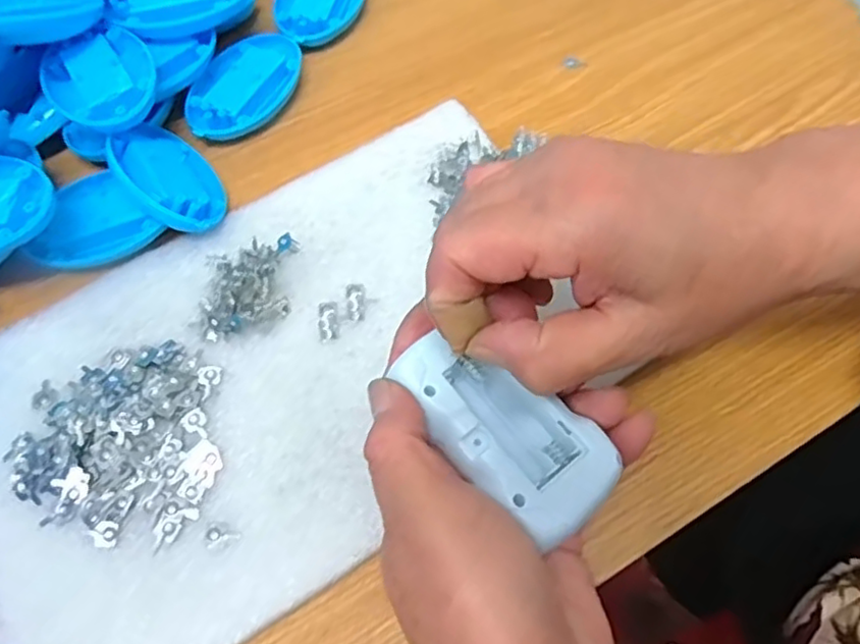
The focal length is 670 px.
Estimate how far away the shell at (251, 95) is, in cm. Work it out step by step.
Endpoints: (286, 36), (203, 139)
True size ≈ 7.7 cm
Size in the image = √((286 - 203)² + (139 - 36)²) = 132 px
Distance = focal length · true size / size in the image = 670 · 7.7 / 132 = 39.1 cm
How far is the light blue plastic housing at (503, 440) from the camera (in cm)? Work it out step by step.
Endpoints: (416, 341), (594, 512)
True size ≈ 8.9 cm
Size in the image = √((594 - 416)² + (512 - 341)²) = 247 px
Distance = focal length · true size / size in the image = 670 · 8.9 / 247 = 24.1 cm
